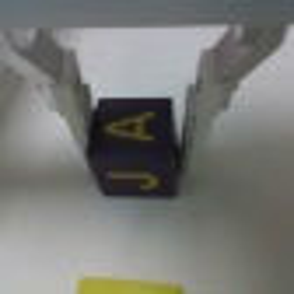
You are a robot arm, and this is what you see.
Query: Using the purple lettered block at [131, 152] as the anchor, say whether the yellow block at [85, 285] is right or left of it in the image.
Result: left
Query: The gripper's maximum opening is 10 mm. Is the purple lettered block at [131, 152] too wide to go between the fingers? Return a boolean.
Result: true
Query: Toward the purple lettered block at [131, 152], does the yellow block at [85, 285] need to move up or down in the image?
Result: up
